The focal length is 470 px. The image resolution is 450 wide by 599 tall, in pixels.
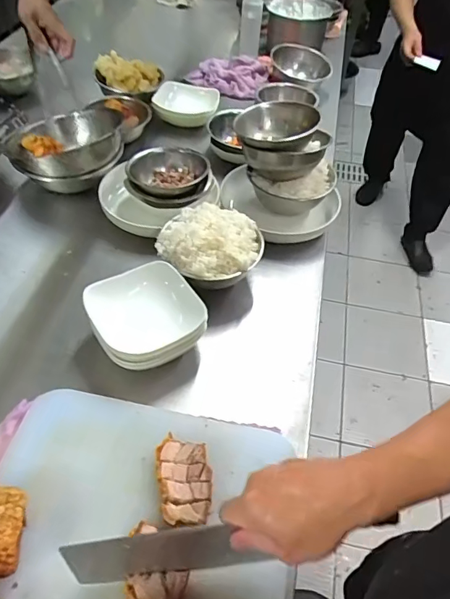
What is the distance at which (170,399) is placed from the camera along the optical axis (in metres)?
0.651

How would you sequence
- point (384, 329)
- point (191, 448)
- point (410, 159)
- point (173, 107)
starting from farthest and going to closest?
1. point (410, 159)
2. point (384, 329)
3. point (173, 107)
4. point (191, 448)

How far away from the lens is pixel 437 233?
6.668ft

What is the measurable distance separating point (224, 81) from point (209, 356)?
0.879 m

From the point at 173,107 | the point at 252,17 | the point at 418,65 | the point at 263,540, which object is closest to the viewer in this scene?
the point at 263,540

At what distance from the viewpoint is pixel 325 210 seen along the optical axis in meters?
0.925

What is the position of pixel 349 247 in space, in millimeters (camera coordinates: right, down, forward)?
(532, -220, 2007)

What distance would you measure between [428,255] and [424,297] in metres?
0.210

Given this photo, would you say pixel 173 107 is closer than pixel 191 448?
No

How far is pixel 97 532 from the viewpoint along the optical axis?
20.05 inches

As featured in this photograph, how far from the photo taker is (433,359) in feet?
5.631

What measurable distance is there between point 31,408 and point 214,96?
2.799ft

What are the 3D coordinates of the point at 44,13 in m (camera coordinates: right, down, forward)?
(-0.352, -0.560, 0.919)

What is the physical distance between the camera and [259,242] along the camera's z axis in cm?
78.8

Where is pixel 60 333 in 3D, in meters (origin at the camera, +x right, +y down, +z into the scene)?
(-0.250, 0.052, 0.716)

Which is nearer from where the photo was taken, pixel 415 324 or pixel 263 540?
pixel 263 540

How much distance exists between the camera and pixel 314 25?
1.413 m

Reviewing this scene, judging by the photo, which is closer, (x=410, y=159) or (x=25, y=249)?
(x=25, y=249)

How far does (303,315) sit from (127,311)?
30.1cm

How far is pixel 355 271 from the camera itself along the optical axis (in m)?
1.941

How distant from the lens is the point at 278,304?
820 millimetres

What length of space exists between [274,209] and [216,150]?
22.2cm

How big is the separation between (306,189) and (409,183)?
5.366 feet
